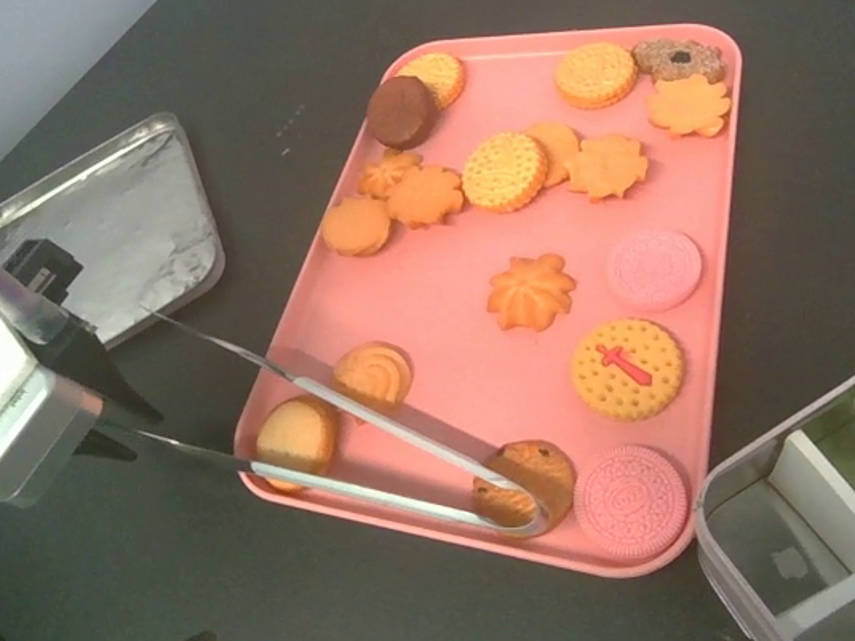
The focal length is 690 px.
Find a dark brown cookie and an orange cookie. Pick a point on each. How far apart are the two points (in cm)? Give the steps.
Dark brown cookie: pixel (403, 109), depth ≈ 41.7 cm
Orange cookie: pixel (595, 72), depth ≈ 40.2 cm
Difference in the image plane ≈ 11.4 cm
Depth difference = 41.7 - 40.2 = 1.5 cm
Straight-line distance = √(difference in the image plane² + depth difference²) = √(11.4² + 1.5²) = 11.5 cm
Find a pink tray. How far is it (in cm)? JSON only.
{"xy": [403, 296], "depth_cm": 36.9}
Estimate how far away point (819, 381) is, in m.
0.284
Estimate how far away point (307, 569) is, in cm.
30.7
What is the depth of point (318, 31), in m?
0.533
